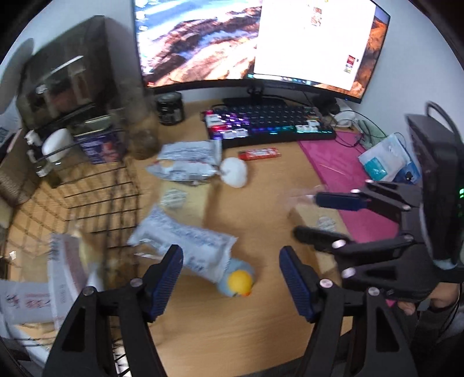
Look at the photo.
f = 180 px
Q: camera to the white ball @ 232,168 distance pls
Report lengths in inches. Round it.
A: 10 in, roughly.
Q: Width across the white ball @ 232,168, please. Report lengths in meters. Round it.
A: Close to 0.04 m.
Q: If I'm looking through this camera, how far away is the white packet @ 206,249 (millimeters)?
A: I'd say 185 mm.
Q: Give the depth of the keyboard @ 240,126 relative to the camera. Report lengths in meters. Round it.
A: That's 0.34 m.
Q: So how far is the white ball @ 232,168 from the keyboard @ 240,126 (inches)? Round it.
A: That's roughly 5 in.
